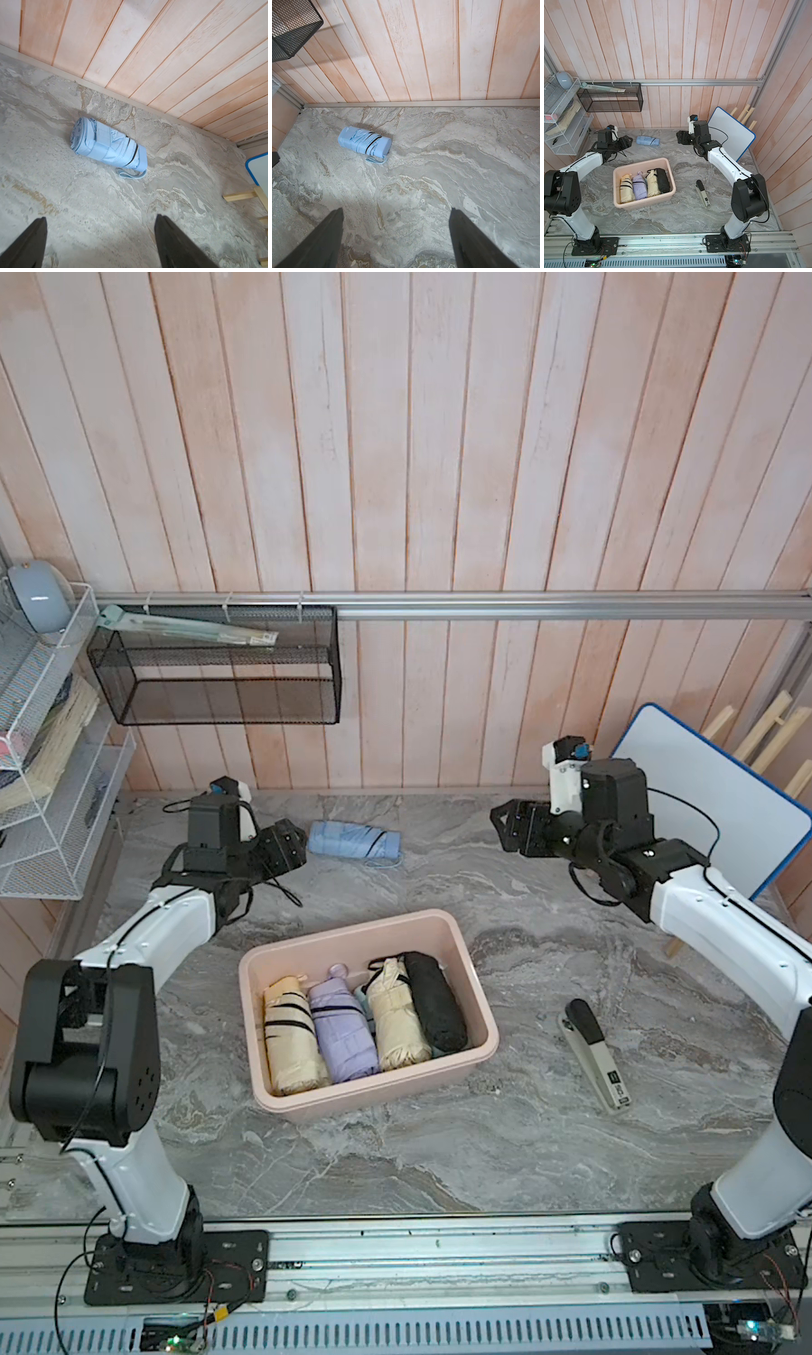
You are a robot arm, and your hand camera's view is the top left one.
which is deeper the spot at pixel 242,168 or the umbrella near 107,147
The spot at pixel 242,168.

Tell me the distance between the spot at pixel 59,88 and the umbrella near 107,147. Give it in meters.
Approx. 0.146m.

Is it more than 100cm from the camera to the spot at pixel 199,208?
No.

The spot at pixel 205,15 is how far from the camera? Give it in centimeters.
Approx. 29.0cm.

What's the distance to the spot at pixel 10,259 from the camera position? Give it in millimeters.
Approx. 51mm.

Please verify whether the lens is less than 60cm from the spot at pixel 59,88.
Yes.

